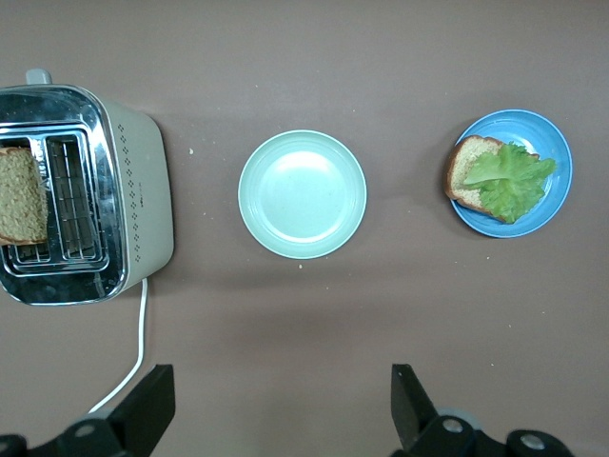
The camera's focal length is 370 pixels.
Operator: Would a small pan to the left move the toaster closer to the edge of the picture?
A. yes
B. no
Robot: B
Operator: Does the right half of the photo contain less or more of the toaster than the left half?
A. less
B. more
Robot: A
